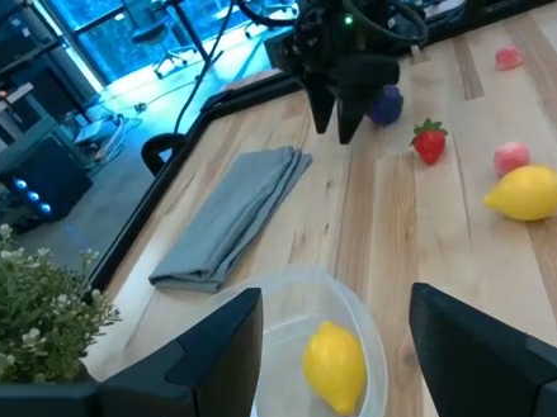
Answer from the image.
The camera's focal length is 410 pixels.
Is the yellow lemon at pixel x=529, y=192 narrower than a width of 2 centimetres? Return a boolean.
false
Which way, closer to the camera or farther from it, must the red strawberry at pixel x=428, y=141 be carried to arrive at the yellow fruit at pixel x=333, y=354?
closer
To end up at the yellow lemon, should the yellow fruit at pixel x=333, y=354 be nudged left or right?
right
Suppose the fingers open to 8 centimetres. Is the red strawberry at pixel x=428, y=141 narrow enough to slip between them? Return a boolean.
true
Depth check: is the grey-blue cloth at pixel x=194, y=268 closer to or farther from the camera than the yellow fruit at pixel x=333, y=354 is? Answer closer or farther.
farther
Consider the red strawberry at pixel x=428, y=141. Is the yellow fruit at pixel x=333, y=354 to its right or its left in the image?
left
